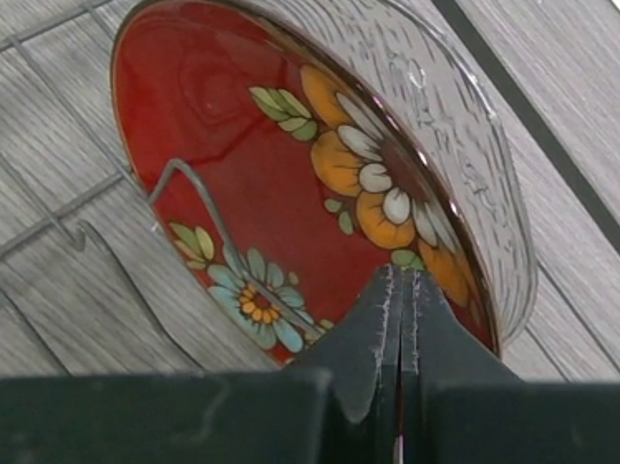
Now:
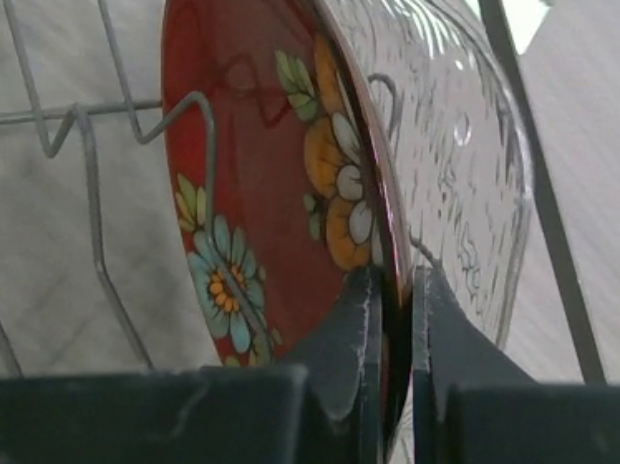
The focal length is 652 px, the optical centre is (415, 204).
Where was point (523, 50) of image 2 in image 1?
out of view
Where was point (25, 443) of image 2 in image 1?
on the gripper
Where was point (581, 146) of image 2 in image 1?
out of view
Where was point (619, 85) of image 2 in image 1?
out of view
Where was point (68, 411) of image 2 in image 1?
on the gripper
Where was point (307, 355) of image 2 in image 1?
on the gripper
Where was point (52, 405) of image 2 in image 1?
on the gripper
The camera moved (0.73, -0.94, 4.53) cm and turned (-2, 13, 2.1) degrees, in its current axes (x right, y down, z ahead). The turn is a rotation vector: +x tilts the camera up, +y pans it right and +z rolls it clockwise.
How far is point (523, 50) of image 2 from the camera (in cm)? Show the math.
Same point in image 1: out of view, so can't triangulate
Estimated depth: about 44.5 cm
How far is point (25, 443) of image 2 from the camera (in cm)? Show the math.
Same point in image 1: it moves with the camera, so can't triangulate
Estimated depth: about 3.2 cm
